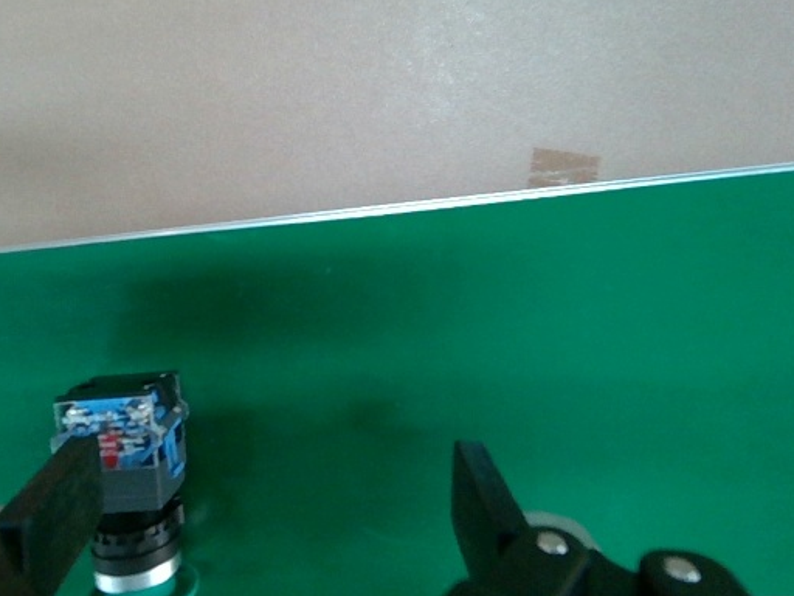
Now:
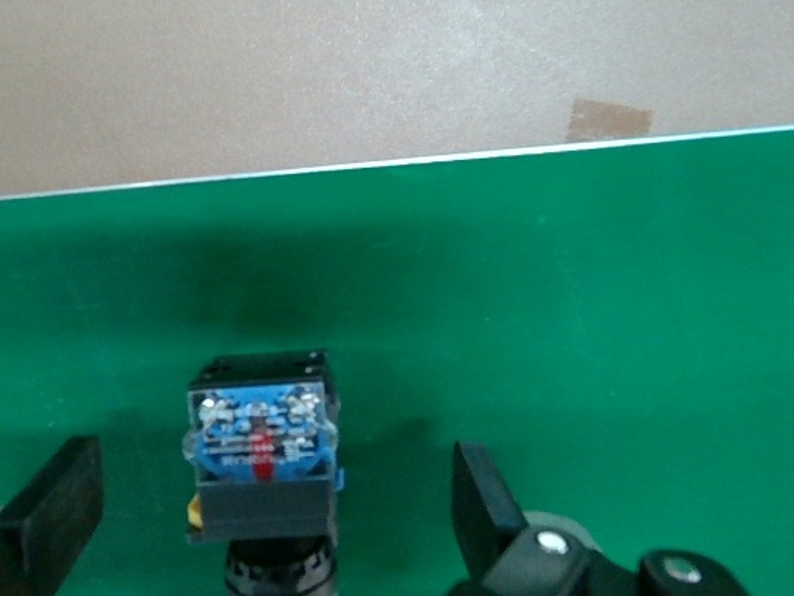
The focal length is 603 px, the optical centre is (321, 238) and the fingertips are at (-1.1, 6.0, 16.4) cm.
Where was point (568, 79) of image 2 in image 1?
[528, 132]
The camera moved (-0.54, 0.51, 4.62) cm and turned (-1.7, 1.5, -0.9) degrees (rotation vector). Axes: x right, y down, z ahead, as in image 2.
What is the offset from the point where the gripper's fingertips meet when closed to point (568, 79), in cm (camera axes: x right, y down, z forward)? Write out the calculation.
In image 1: (528, 132)
Lens distortion: small
With the camera's turn undone = (528, 132) rotated by (1.7, -1.5, 0.9) degrees = (513, 118)
Shift in x = 513 - 568 = -55 px
Pixels from centre = 513 - 321 = 192 px
Depth = (focal length * move right - pixels from centre * move ahead) / shift = (603 * (-0.54) - 192 * 4.62) / (-55) = (-325.62 - 887.04) / (-55) = -1212.66 / (-55) = 22.0 cm
Right of the camera = (x - centre x) * depth / focal length = (568 - 321) * 22.0 / 603 = 9.0 cm
Down from the camera = (y - centre y) * depth / focal length = (79 - 238) * 22.0 / 603 = -5.8 cm
Offset = (right, down, depth) - fingertips = (9.0, -5.8, 22.0) - (-1.1, 6.0, 16.4) = (10.1, -11.8, 5.6) cm
Between the fingers? no
